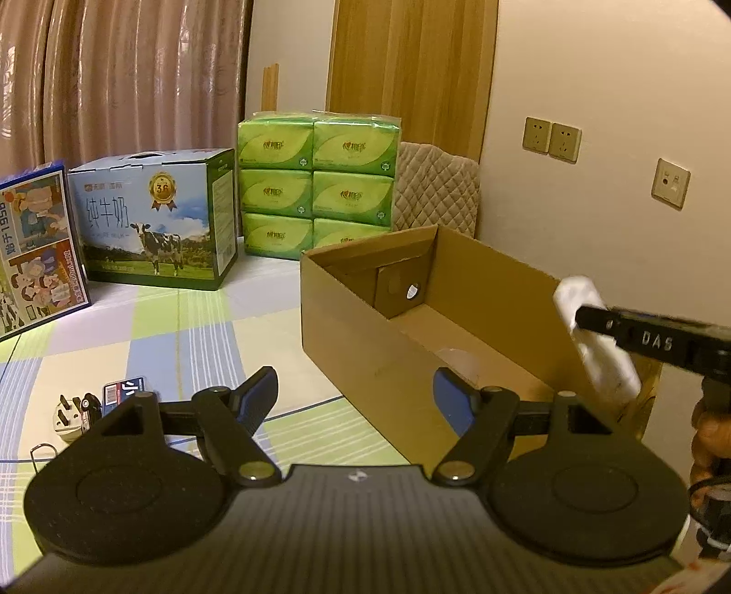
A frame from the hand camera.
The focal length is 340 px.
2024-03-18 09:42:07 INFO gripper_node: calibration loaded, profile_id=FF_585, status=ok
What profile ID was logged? The logged profile ID is FF_585.
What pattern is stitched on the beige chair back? quilted diamonds
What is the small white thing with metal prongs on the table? a plug adapter
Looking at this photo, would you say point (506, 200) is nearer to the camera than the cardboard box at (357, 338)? no
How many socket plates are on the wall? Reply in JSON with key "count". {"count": 3}
